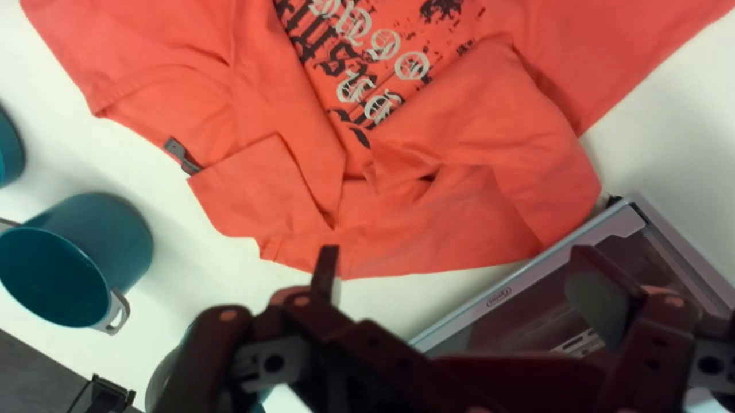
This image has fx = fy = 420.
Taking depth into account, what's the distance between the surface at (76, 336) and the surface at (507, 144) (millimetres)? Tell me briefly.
Approximately 584 mm.
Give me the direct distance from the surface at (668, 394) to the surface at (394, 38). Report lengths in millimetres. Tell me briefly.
299 mm
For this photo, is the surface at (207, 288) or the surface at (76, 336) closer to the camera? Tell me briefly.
The surface at (207, 288) is in front.
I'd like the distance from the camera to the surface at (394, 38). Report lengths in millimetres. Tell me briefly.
Approximately 322 mm.
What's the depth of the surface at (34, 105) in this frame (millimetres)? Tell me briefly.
Looks like 397 mm.
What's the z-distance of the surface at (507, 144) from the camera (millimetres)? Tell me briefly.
Somewhere near 312 mm.
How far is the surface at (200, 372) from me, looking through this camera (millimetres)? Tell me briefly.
Looks like 89 mm.
